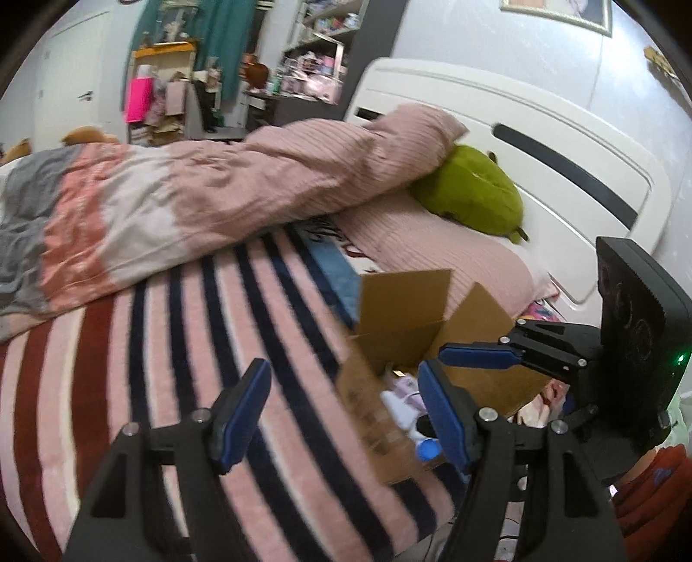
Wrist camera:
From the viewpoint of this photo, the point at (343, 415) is 309 millimetres away.
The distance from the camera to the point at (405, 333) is 310 millimetres.
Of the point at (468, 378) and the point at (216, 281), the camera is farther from the point at (216, 281).
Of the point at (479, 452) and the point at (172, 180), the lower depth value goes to the point at (479, 452).
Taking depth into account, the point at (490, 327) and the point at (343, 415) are 207 millimetres apart.
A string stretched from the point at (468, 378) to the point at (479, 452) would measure 259 millimetres.
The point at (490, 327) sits 270 millimetres from the camera.
